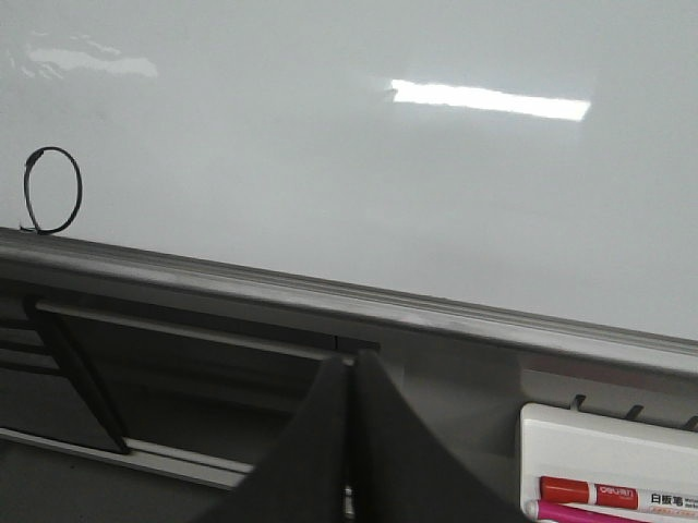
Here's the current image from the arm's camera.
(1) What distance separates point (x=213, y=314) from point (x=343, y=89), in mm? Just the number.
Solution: 213
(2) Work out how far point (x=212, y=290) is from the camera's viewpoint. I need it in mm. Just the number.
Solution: 320
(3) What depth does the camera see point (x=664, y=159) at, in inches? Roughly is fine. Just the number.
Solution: 10
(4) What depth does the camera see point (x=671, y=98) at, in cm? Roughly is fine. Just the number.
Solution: 25
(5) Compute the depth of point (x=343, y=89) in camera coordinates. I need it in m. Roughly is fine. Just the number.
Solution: 0.28
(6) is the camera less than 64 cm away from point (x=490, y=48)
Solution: Yes.
